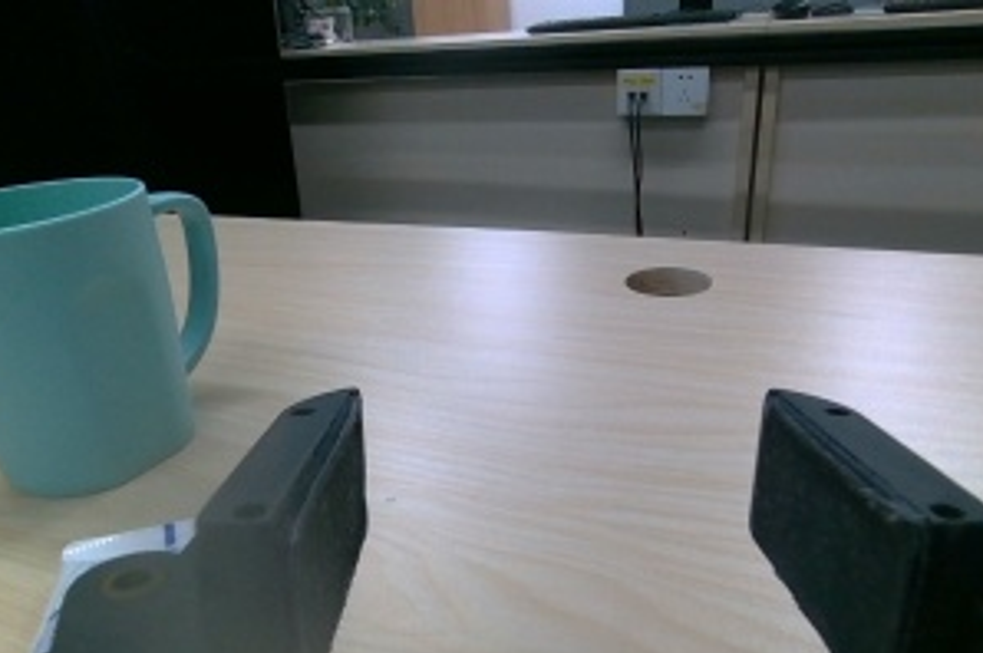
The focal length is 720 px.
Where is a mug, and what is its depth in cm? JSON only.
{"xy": [18, 268], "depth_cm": 21.8}
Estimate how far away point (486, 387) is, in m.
0.317
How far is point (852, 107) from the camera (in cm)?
119.8
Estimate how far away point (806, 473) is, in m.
0.089
